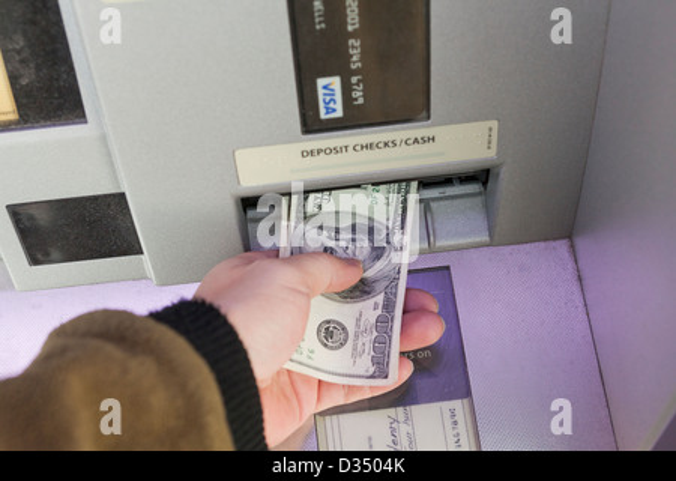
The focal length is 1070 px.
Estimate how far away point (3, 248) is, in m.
0.582
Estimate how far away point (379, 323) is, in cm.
58.6
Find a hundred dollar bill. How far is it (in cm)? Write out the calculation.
Location: (371, 301)
Edge pixels: (349, 384), (359, 188)
Size in pixels = √((359 - 349)² + (384 - 188)²) = 196 px
Real size ≈ 10.8 cm
Distance from the camera = focal length · real size / size in pixels = 1070 · 10.8 / 196 = 59.0 cm
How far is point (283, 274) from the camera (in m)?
0.562
